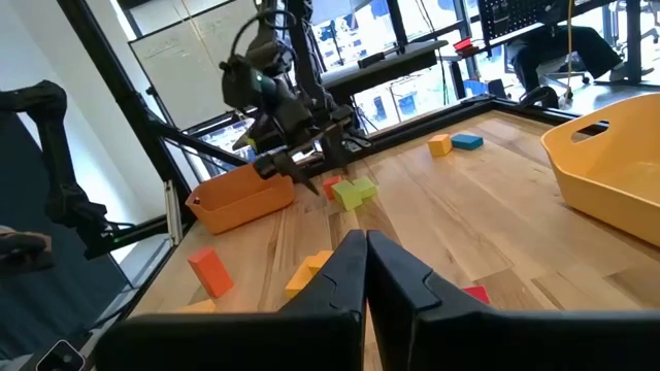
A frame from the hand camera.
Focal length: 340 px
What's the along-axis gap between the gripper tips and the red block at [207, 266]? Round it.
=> 28 cm or so.
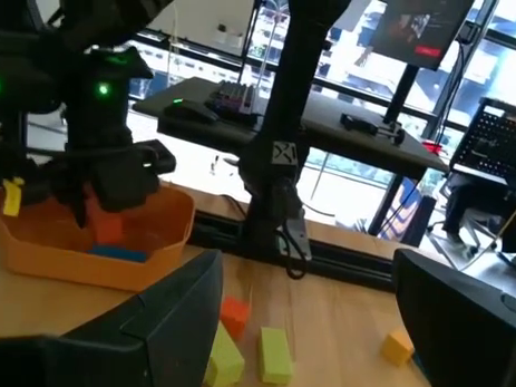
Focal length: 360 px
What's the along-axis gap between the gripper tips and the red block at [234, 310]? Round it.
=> 24 cm or so.
